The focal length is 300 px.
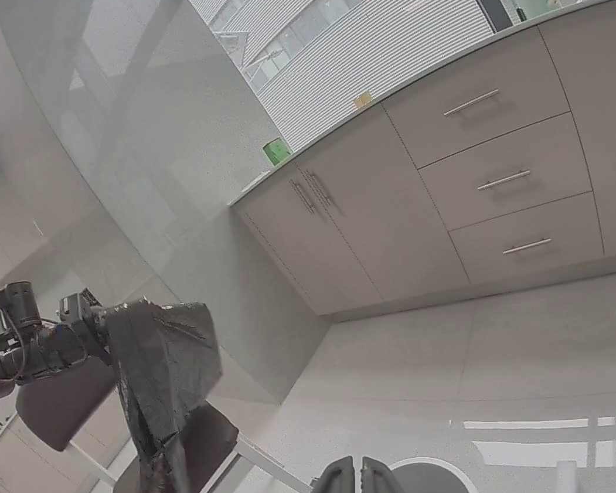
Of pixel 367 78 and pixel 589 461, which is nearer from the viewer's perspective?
pixel 589 461

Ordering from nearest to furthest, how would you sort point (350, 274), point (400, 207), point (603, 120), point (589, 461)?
1. point (589, 461)
2. point (603, 120)
3. point (400, 207)
4. point (350, 274)

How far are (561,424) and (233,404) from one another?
1457 millimetres

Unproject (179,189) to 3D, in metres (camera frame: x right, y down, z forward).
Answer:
(-0.519, -0.240, 1.210)

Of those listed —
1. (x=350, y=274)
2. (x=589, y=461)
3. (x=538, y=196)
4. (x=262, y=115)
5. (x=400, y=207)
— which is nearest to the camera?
(x=589, y=461)

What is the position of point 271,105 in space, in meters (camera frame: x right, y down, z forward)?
(-0.212, -0.785, 1.658)

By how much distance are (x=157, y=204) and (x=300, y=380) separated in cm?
95.3

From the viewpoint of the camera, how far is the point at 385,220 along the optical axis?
3.309ft

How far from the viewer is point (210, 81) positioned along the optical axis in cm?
146.5

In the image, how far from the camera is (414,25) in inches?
42.90

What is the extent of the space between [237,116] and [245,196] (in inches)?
20.13

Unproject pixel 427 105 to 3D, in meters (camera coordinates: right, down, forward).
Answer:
(0.305, -0.386, 0.751)

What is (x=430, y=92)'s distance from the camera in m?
0.728

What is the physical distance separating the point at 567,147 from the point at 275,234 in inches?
43.06

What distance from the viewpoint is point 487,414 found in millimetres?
612

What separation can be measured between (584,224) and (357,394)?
930 mm

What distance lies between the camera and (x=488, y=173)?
2.455ft

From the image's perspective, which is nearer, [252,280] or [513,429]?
[513,429]

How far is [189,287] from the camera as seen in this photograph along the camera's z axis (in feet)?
3.688

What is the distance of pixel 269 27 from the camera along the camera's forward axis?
1.420 m

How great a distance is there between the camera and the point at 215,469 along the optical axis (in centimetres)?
43.7

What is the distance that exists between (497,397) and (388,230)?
635 mm
